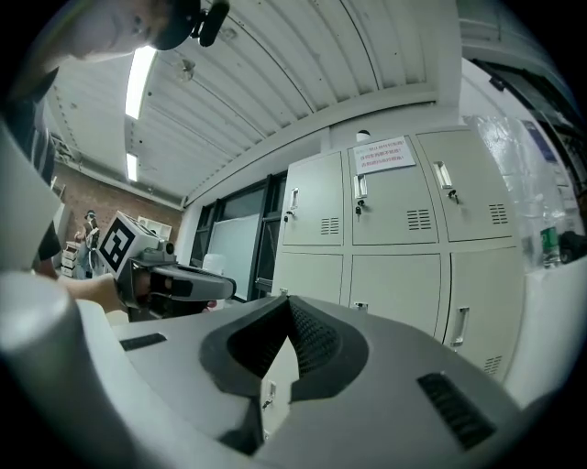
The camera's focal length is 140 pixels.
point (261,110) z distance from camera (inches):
49.9
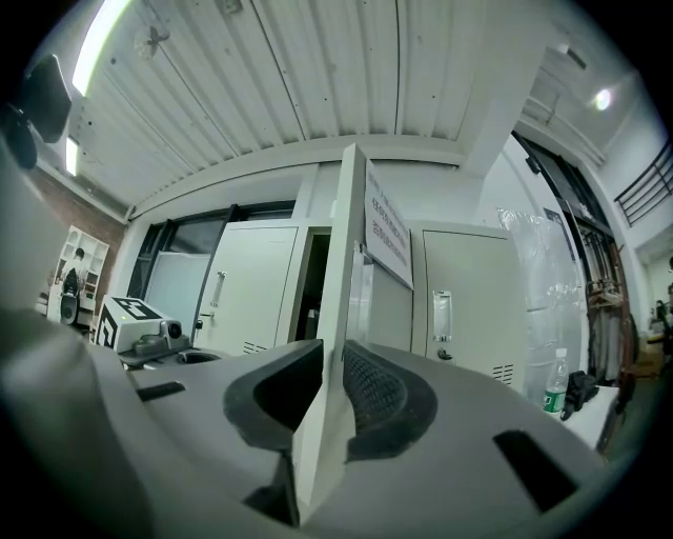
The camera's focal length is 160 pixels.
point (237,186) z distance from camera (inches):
53.1
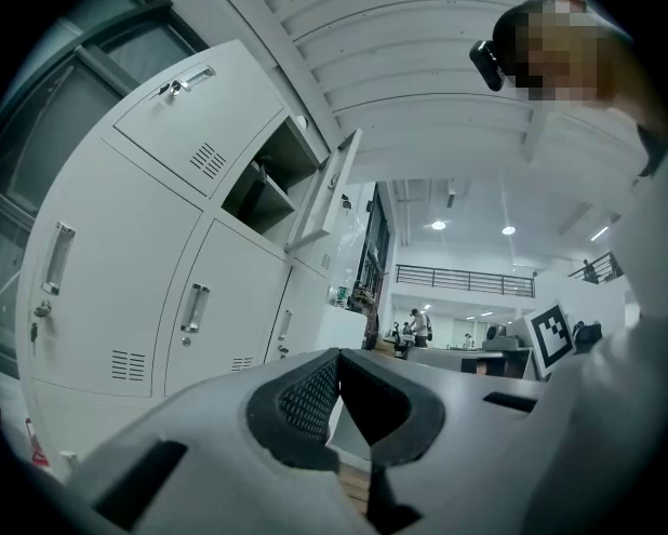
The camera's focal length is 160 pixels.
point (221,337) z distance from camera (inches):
13.3
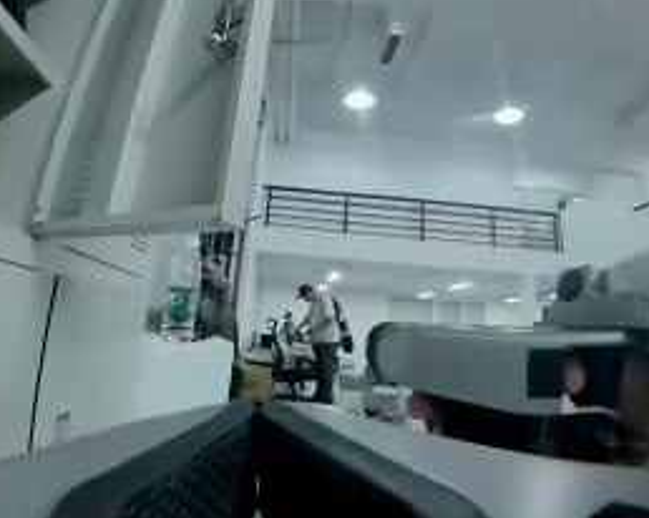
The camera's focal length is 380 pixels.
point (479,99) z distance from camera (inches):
201.5
